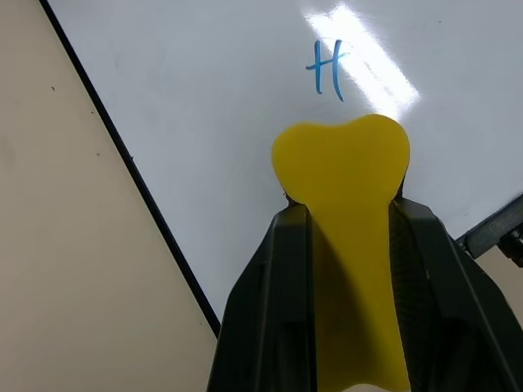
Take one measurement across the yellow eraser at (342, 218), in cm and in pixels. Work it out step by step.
Physical size ~ 6.3 cm
Edges: (339, 124), (350, 386)
Apparent size = sqrt((350 - 339)**2 + (386 - 124)**2) = 262 px
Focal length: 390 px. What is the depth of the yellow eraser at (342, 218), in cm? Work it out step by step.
Distance = focal length * physical size / apparent size = 390 * 6.3 / 262 = 9.4 cm
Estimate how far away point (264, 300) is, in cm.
6.6
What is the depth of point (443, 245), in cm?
7.3
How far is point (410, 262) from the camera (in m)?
0.08
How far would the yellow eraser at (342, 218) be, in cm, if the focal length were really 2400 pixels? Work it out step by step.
Distance = focal length * physical size / apparent size = 2400 * 6.3 / 262 = 57.7 cm
